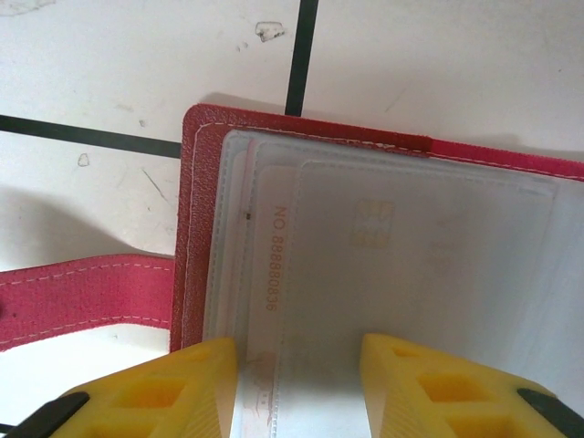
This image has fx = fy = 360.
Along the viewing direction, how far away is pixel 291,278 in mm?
87 millimetres
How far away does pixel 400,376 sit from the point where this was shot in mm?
68 millimetres
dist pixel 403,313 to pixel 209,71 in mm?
74 millimetres
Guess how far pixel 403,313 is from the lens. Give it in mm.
88 millimetres
